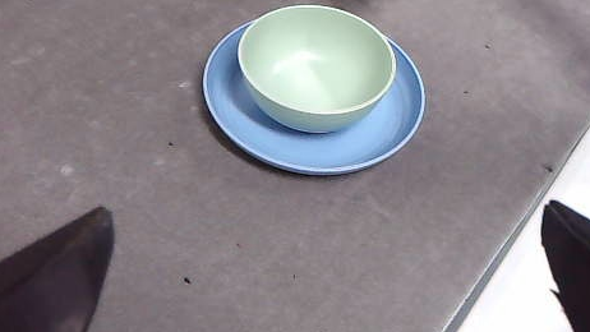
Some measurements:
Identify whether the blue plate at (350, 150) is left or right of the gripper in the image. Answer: I'd say right.
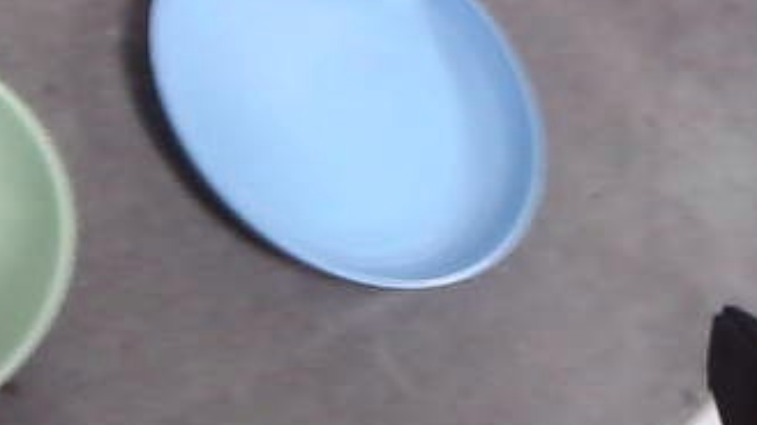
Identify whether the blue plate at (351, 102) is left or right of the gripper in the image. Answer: I'd say right.
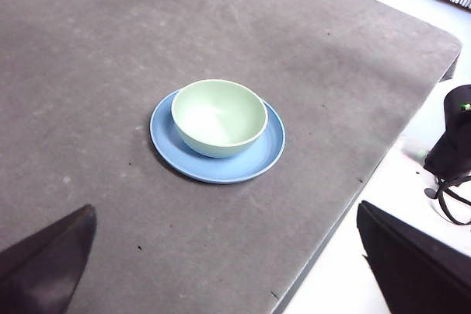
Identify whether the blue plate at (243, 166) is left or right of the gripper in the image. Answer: I'd say right.
